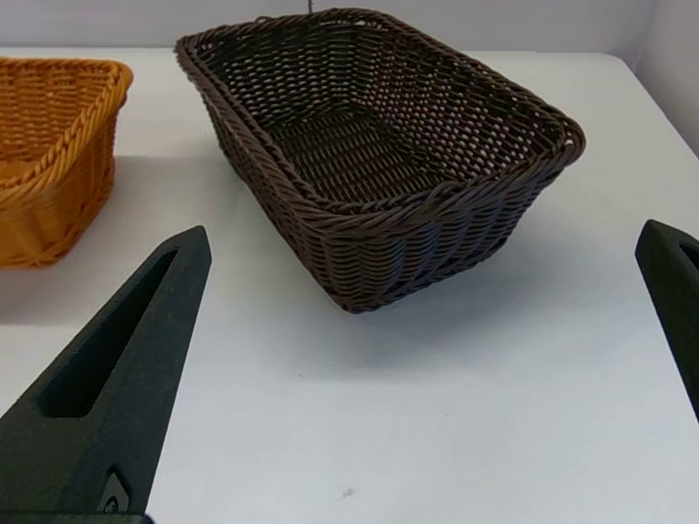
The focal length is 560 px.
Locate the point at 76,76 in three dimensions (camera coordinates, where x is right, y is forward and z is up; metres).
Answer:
(-0.219, 0.460, 0.150)

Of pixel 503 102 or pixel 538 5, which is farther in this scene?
pixel 538 5

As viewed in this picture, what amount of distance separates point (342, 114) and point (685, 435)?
0.397 metres

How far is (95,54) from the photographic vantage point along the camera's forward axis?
713 millimetres

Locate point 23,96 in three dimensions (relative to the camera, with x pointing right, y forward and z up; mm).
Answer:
(-270, 475, 137)

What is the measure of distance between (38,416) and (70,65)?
0.455 meters

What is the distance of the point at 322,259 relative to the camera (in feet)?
1.111

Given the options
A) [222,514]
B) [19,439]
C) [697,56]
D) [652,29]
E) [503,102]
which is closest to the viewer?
[19,439]

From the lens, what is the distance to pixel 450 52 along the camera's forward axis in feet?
1.413

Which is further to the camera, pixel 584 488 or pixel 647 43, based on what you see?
pixel 647 43

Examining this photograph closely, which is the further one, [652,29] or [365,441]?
[652,29]

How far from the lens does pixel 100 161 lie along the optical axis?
43.4 centimetres

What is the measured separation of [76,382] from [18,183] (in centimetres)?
31.1

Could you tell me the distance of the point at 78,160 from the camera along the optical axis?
39.0cm

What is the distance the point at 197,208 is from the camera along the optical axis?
45.8 centimetres

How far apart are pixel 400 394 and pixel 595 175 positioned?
0.290m

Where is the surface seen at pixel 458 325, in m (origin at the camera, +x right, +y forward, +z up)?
(0.070, 0.354, -0.040)

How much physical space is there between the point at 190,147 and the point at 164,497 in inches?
13.60

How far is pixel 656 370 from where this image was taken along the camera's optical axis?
0.322 m

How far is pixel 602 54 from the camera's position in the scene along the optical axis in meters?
0.687

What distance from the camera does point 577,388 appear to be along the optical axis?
31.4 centimetres

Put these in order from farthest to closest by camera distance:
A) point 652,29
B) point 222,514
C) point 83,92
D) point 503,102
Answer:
point 652,29, point 83,92, point 503,102, point 222,514

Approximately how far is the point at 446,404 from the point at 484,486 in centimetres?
5.0
